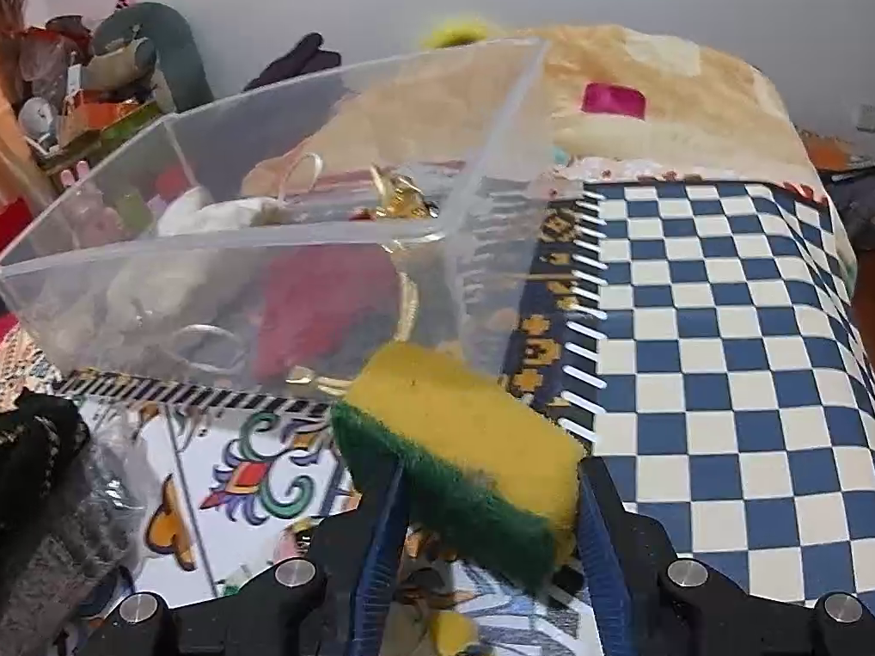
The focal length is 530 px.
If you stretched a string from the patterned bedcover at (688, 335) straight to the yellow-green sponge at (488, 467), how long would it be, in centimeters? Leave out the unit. 9.7
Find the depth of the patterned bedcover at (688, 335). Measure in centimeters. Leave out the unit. 17.2
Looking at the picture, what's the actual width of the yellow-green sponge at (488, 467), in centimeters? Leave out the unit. 3.8
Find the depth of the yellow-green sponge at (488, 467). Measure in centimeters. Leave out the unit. 11.1
